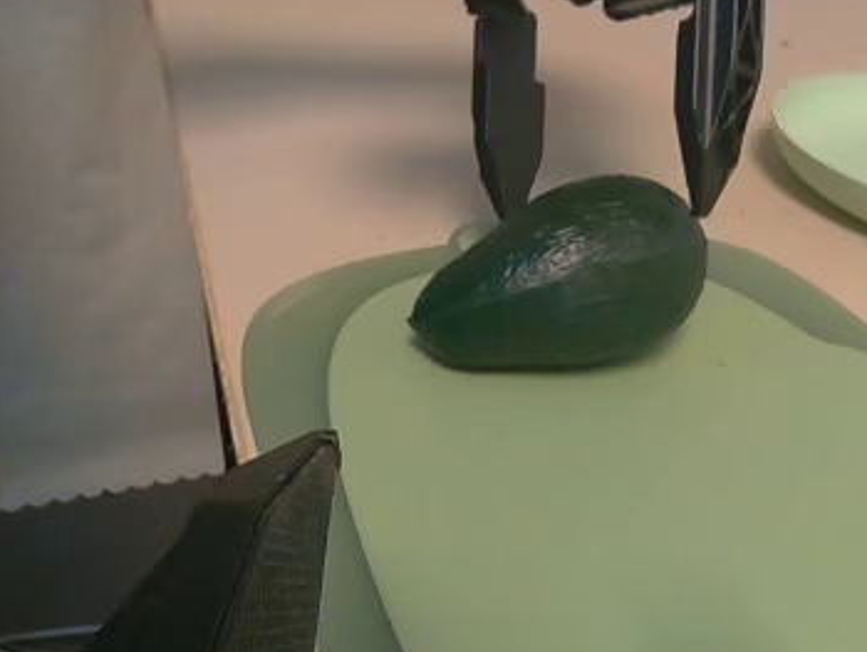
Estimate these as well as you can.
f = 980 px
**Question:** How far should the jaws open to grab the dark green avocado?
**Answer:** About 5.4 cm

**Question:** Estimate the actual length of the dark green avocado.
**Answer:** About 8.6 cm

